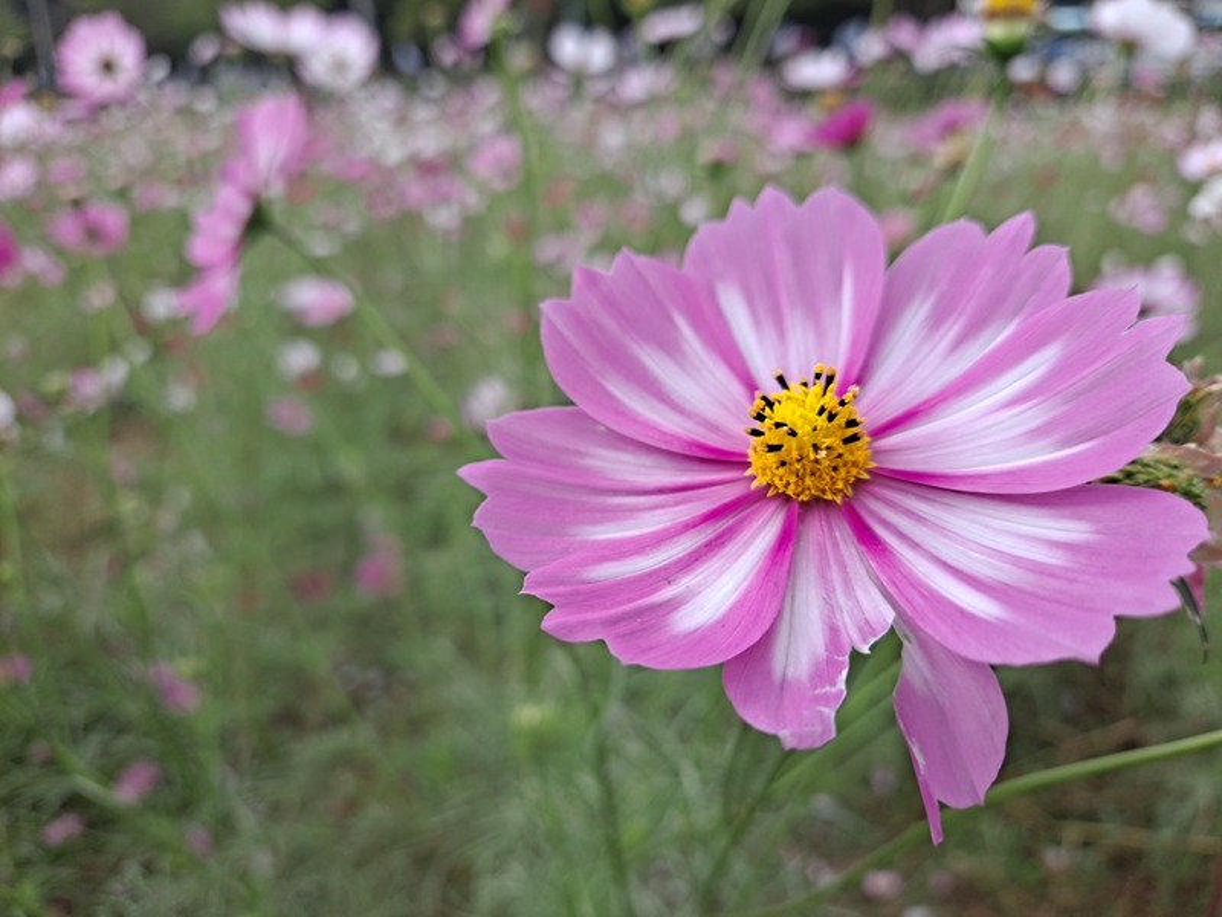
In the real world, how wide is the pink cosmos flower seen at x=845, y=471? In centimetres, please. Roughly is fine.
7 cm wide.
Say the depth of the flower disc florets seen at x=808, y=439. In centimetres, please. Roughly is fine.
The camera is 13 cm from the flower disc florets seen at x=808, y=439.
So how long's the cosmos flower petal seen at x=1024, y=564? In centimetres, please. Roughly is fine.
It measures roughly 3 cm.
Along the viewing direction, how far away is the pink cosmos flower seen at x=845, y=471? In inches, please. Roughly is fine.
Looks like 5 in.
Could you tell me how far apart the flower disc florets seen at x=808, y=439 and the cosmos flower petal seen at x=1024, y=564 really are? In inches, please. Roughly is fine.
Straight line: 1 in.
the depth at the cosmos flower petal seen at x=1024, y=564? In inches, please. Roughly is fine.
Somewhere near 4 in.
